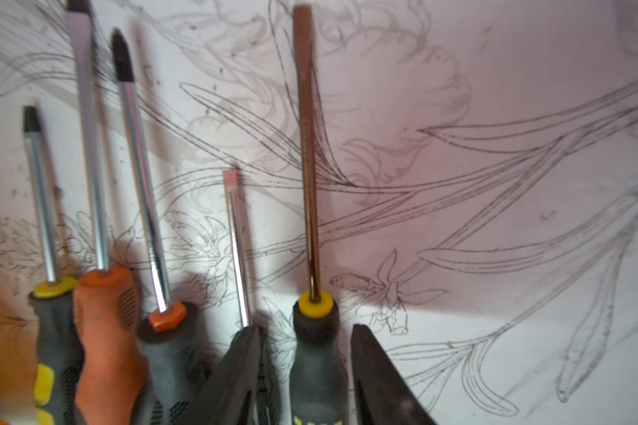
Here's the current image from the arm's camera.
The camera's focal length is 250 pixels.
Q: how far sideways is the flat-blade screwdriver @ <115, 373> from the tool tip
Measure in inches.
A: Left 3.3 in
